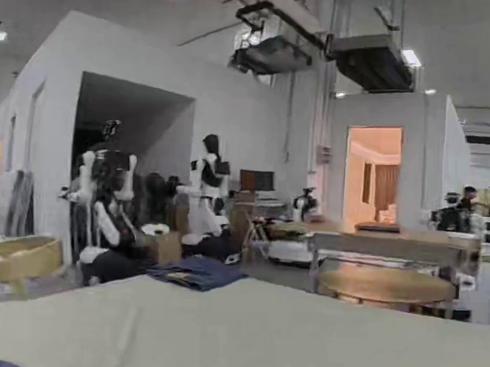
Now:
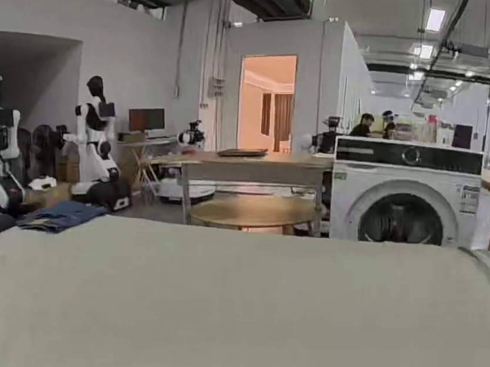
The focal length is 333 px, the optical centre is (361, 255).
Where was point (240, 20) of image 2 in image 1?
[344, 91]
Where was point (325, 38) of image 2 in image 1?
[428, 112]
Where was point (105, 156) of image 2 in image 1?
[218, 212]
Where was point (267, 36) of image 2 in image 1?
[372, 108]
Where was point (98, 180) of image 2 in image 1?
[209, 234]
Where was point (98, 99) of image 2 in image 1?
[214, 157]
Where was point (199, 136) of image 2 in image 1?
[312, 203]
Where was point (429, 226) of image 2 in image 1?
out of view
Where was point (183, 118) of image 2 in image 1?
[294, 183]
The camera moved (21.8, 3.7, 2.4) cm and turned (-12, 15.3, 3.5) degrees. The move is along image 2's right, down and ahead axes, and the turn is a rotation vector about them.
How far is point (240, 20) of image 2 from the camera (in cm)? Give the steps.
Match in image 1: (344, 91)
Lens distortion: too large to triangulate
Estimated depth: about 531.3 cm
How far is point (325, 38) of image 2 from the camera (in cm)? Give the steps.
Match in image 1: (428, 112)
Lens distortion: too large to triangulate
Estimated depth: about 527.4 cm
